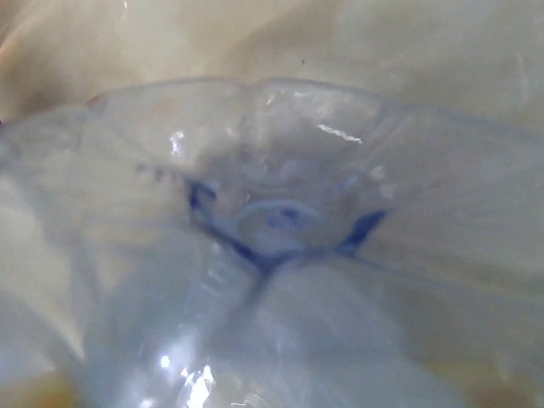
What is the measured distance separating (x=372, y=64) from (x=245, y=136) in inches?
1.06

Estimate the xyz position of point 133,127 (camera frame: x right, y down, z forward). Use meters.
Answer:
(-0.032, -0.018, 0.088)

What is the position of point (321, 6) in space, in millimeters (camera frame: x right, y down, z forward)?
(8, -34, 66)

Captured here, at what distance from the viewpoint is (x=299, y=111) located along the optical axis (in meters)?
0.074

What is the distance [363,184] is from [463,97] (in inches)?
0.86

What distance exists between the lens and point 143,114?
3.38 inches

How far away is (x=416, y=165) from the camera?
0.231 feet

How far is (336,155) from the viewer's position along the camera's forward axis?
7.2 cm

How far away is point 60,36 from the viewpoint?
0.089 meters

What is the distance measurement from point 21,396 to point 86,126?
60mm

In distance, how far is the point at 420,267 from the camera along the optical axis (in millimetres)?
70

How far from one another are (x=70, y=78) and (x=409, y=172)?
0.082 meters

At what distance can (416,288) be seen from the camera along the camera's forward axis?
0.068m

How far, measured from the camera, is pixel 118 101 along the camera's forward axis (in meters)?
0.088

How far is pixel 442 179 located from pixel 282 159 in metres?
0.030

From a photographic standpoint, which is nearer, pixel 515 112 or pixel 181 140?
pixel 515 112

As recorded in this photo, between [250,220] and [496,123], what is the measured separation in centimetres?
4.7

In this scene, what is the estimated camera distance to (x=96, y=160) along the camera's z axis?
0.297 feet

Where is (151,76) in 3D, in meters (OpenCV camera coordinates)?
(-0.026, -0.028, 0.084)
